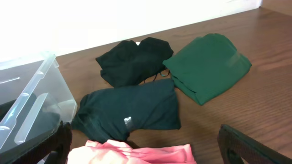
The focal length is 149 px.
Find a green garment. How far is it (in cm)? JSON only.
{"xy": [207, 66], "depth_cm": 30.5}
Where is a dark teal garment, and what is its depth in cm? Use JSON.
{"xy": [130, 111], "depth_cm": 26.2}
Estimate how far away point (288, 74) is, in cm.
30.1
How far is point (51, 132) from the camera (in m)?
0.076
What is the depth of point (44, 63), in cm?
22.7
